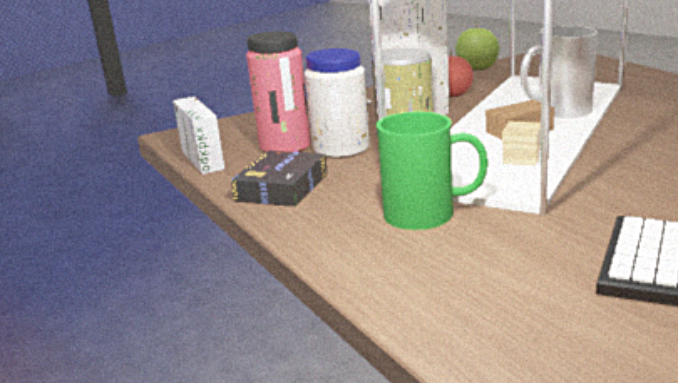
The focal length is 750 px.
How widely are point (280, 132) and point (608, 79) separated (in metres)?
0.558

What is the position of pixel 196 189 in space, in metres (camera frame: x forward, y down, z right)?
(0.877, -0.003, -0.154)

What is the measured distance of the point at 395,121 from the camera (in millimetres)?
750

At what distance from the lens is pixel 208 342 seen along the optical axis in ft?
5.623

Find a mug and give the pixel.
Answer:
(422, 169)

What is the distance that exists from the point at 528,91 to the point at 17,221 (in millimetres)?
1858

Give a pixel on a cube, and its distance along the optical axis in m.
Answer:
[521, 144], 0.823 m

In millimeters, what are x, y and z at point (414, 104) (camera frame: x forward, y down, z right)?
(918, -108, 93)

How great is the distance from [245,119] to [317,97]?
22.0cm

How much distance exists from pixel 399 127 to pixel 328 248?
142 millimetres

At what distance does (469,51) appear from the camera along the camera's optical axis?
120.9 cm

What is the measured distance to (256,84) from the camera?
35.82 inches

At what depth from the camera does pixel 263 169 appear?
83.5 cm

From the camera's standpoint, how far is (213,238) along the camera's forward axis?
2.177 meters

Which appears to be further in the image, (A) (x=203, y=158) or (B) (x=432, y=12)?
(B) (x=432, y=12)

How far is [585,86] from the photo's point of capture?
0.953 metres

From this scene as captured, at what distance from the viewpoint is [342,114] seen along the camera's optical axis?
89.2 cm
